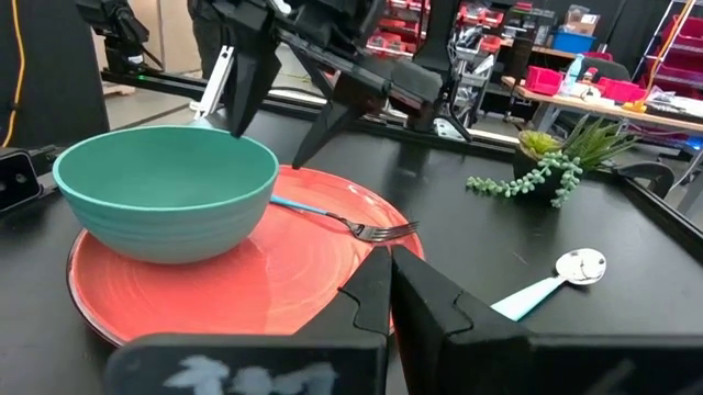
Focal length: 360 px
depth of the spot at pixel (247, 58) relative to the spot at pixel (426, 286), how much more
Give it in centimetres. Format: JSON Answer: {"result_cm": 17.2}
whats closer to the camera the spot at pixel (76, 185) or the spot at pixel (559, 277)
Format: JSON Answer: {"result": "spot at pixel (76, 185)"}
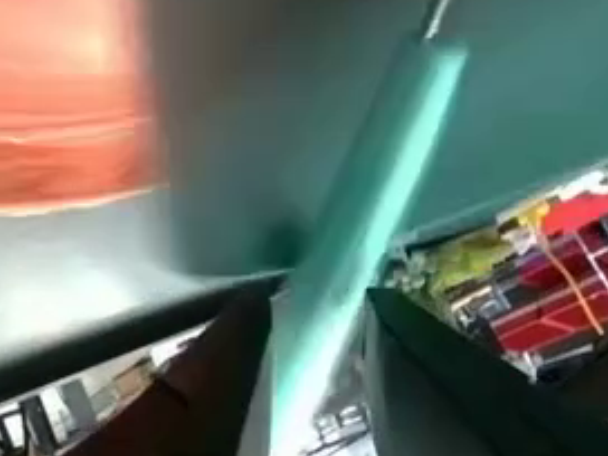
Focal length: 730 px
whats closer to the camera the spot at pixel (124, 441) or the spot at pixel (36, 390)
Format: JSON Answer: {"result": "spot at pixel (124, 441)"}
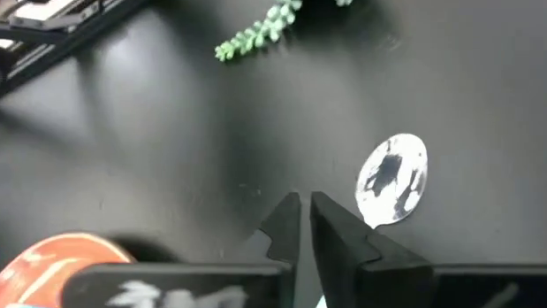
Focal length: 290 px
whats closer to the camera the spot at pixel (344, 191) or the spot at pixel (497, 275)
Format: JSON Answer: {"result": "spot at pixel (497, 275)"}
